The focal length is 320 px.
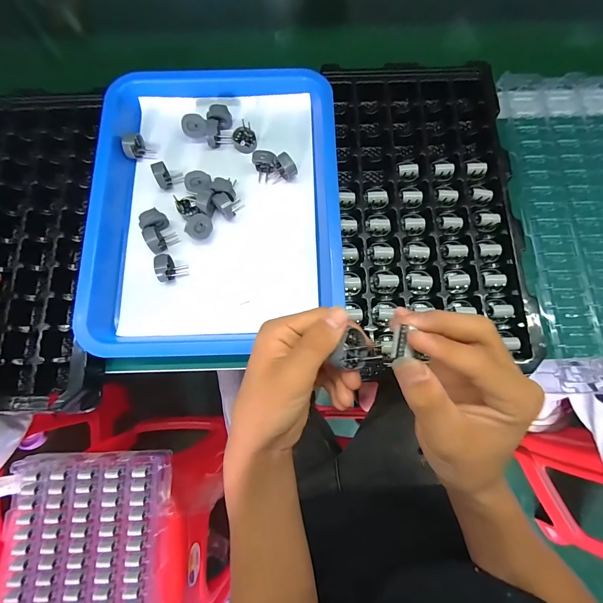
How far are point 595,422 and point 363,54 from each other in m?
1.393

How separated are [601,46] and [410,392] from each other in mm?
1570

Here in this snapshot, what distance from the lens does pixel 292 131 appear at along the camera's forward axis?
39.2 cm

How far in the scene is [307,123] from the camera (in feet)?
1.291

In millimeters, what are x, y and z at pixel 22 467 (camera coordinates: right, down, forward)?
(-442, 263, 503)

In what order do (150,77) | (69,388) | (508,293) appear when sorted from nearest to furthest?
(69,388)
(508,293)
(150,77)

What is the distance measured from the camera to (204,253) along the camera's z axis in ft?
1.167

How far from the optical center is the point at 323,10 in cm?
116.4

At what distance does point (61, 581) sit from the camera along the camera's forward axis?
0.462 metres

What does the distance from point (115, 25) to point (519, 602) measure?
5.843 ft

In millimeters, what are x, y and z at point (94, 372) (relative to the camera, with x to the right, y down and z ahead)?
(-212, 73, 325)

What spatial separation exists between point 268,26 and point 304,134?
4.320 feet

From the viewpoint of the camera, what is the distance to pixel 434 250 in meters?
0.331

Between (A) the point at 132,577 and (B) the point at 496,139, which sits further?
(A) the point at 132,577

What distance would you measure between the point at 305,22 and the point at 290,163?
4.180 feet

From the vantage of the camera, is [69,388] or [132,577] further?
[132,577]

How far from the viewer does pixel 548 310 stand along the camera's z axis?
32.4 centimetres

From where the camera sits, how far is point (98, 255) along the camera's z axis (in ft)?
1.090

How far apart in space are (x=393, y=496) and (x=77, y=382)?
1.243ft

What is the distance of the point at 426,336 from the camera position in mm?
172

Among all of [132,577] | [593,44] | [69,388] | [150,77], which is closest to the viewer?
[69,388]

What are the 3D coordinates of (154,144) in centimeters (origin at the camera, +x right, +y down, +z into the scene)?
(-17.9, -19.1, 38.6)

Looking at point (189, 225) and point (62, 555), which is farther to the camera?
point (62, 555)
